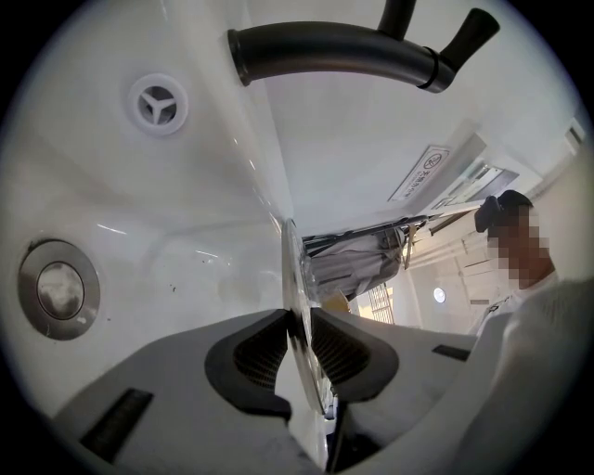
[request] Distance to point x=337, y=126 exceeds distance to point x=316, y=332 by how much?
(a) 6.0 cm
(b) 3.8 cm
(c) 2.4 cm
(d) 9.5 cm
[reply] d
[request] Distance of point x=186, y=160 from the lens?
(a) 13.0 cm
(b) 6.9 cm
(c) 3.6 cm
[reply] b
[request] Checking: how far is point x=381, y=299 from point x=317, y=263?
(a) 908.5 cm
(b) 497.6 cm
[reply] b
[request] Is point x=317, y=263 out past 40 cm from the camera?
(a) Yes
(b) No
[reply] a
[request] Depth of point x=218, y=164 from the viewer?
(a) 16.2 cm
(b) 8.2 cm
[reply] b
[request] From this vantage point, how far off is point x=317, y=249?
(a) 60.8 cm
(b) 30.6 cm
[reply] a
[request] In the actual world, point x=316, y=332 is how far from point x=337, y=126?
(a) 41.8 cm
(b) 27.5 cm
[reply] b
